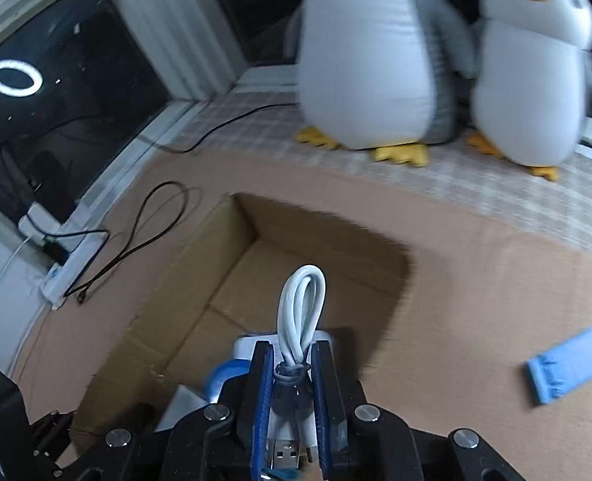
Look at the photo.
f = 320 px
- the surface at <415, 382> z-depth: 7.9 inches
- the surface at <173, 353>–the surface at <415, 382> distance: 8.1 inches
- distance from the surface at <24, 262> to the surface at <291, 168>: 15.9 inches
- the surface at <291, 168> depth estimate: 14.4 inches
